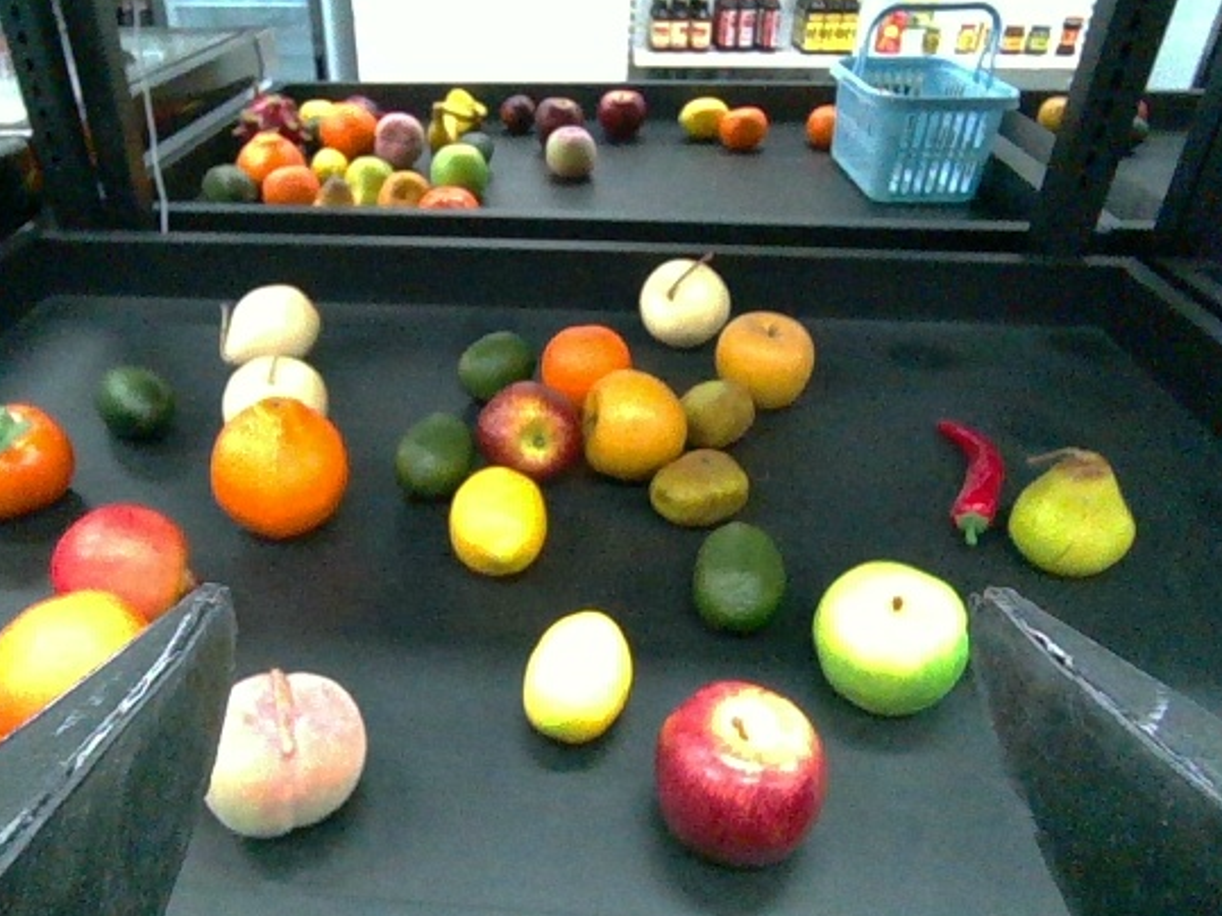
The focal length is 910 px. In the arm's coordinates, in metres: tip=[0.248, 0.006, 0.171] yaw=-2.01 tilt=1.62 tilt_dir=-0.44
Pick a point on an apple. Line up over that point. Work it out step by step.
Apple: at (740, 774)
Going straight down, the gripper lands: below the picture
Offset right in the picture ~ 0.085 m
Offset up in the picture ~ 0.218 m
Picture right, in the arm's axes = (cos(yaw), sin(yaw)) = (cos(-2.01), sin(-2.01)) = (-0.425, -0.905)
Picture up, in the arm's axes = (-sin(yaw), cos(yaw)) = (0.905, -0.425)
Move = offset right * picture right + offset up * picture up = 0.085 * (-0.425, -0.905) + 0.218 * (0.905, -0.425) = (0.161, -0.170) m
Goal = tip + move = (0.248, 0.006) + (0.161, -0.170) = (0.409, -0.164) m
Distance to move = sqrt(0.161**2 + (-0.170)**2) = 0.234 m
Lined up before moving (within 0.02 m)? 0.234 >= 0.02, so no
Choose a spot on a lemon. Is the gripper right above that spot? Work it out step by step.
Lemon: at (579, 679)
Going straight down, the gripper lands: below the picture
Offset right in the picture ~ 0.015 m
Offset up in the picture ~ 0.303 m
Picture right, in the arm's axes = (cos(yaw), sin(yaw)) = (cos(-2.01), sin(-2.01)) = (-0.425, -0.905)
Picture up, in the arm's axes = (-sin(yaw), cos(yaw)) = (0.905, -0.425)
Move = offset right * picture right + offset up * picture up = 0.015 * (-0.425, -0.905) + 0.303 * (0.905, -0.425) = (0.268, -0.142) m
Goal = tip + move = (0.248, 0.006) + (0.268, -0.142) = (0.516, -0.136) m
Distance to move = sqrt(0.268**2 + (-0.142)**2) = 0.303 m
Lined up (within 0.02 m)? 0.303 >= 0.02, so no
